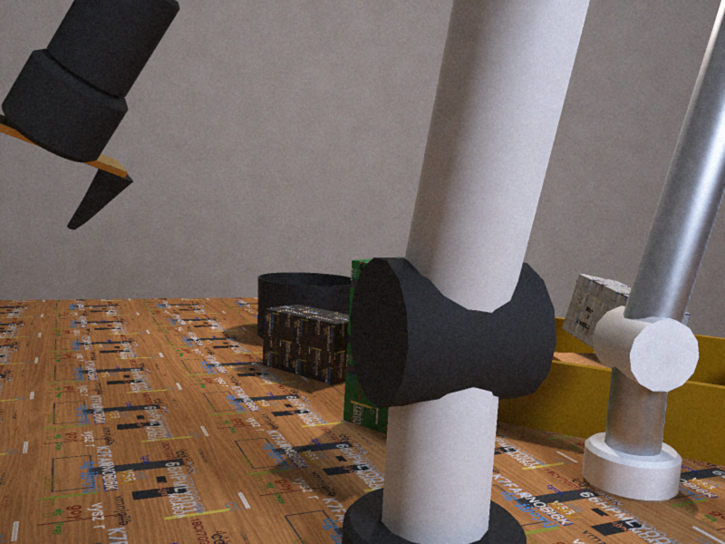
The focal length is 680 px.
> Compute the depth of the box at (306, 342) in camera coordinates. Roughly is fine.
About 876 millimeters
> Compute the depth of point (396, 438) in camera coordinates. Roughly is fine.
About 412 millimeters
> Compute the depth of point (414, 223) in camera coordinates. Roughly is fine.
About 392 millimeters
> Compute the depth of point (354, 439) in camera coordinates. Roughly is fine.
About 669 millimeters
